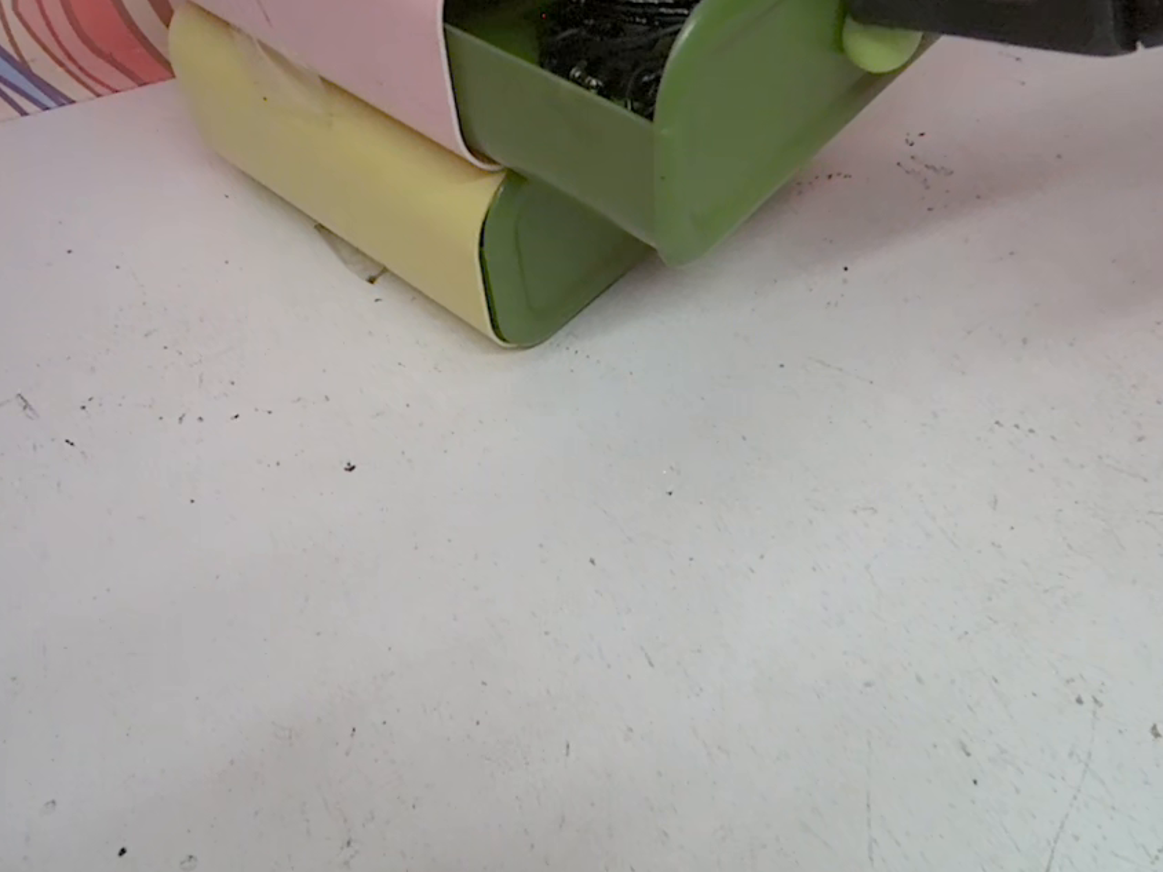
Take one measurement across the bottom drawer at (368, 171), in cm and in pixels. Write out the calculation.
Real size ~ 20.4 cm
Edges: (168, 51), (589, 303)
Size in pixels = sqrt((589 - 168)**2 + (303 - 51)**2) = 491 px
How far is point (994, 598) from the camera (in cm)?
28.5
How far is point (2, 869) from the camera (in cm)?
24.4
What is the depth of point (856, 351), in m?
0.351
